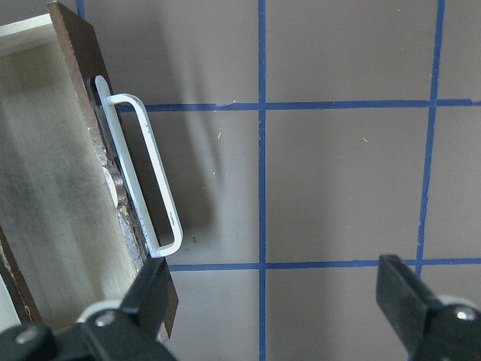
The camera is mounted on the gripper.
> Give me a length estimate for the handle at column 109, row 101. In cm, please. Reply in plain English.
Tip to tip, the handle at column 109, row 101 measures about 17.8 centimeters.
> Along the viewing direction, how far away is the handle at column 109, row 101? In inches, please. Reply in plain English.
From the viewpoint of this photo, the handle at column 109, row 101 is 13.5 inches away.
